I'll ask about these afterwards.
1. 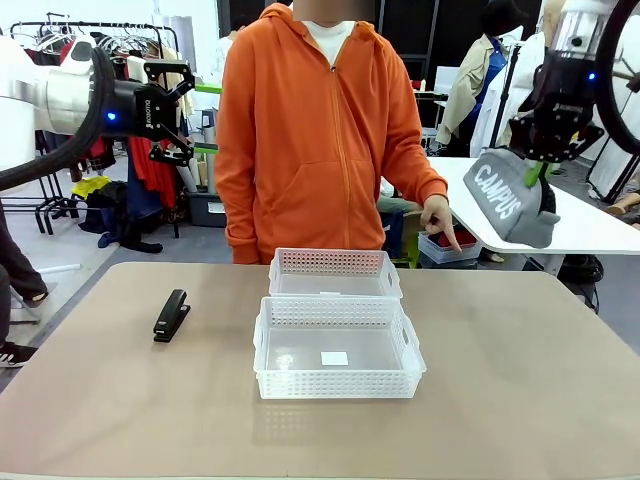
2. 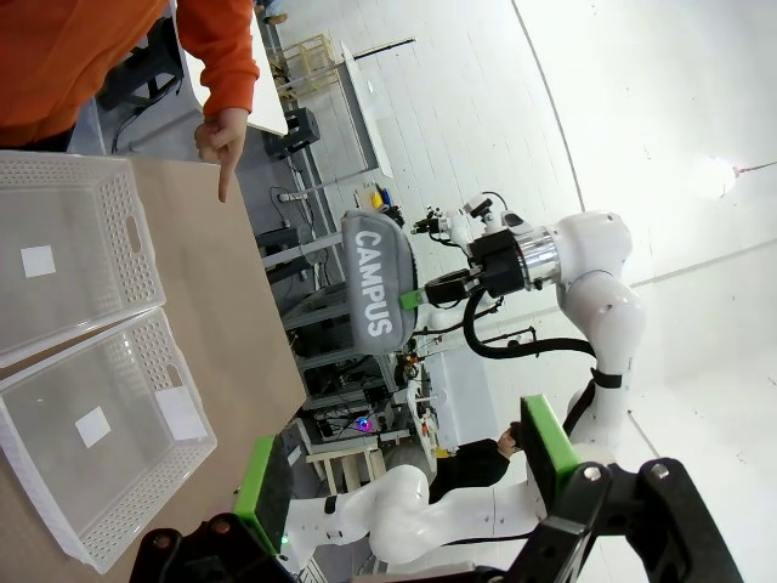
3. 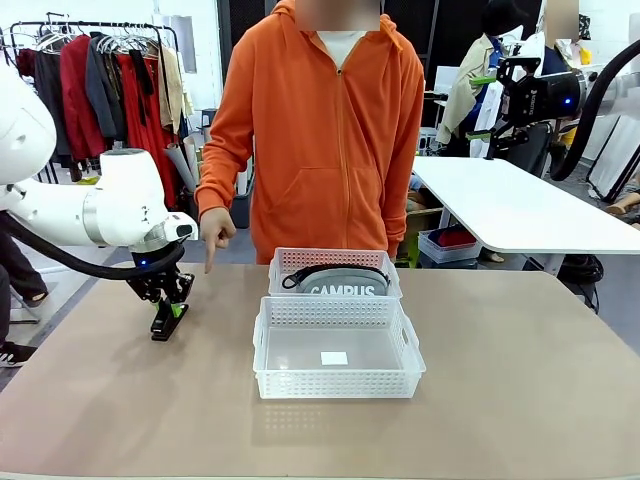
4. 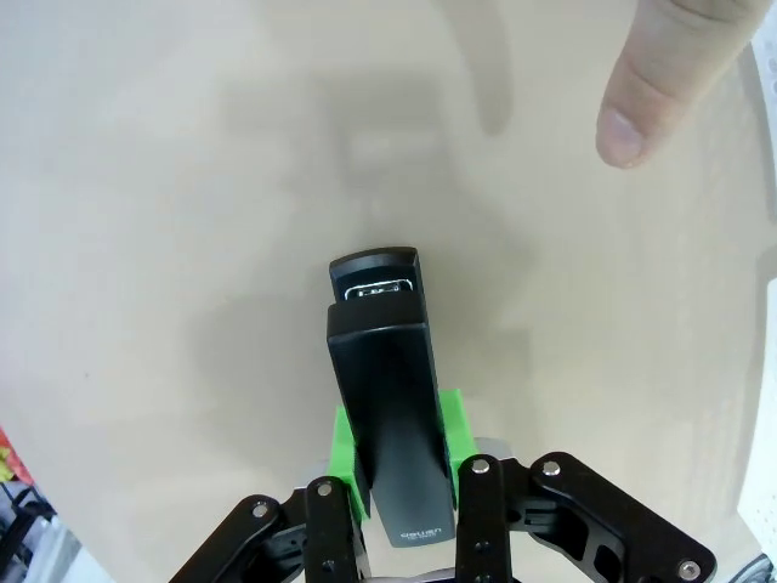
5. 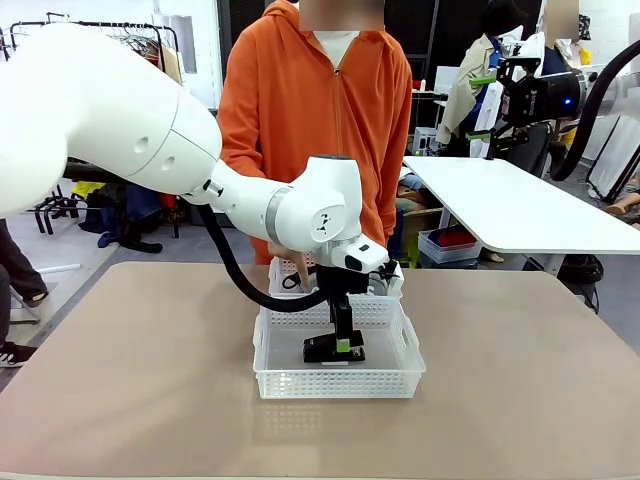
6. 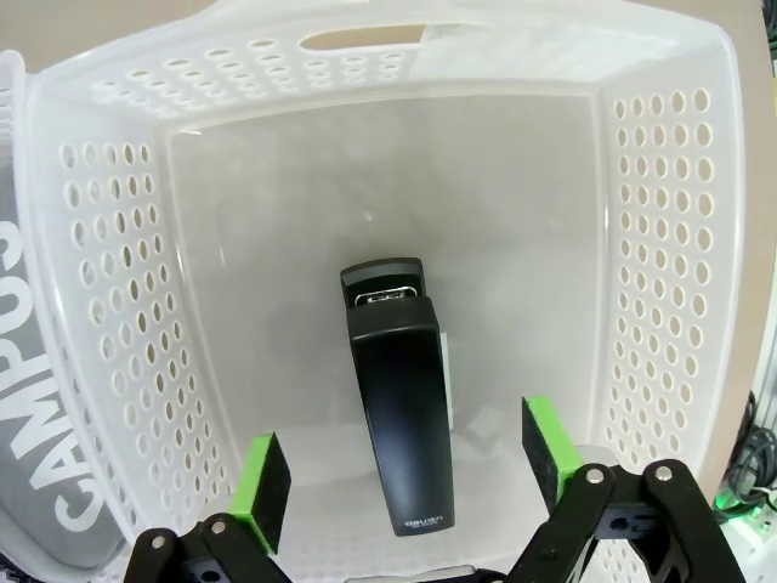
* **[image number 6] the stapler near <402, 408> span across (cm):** 3
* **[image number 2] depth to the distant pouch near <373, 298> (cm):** 61
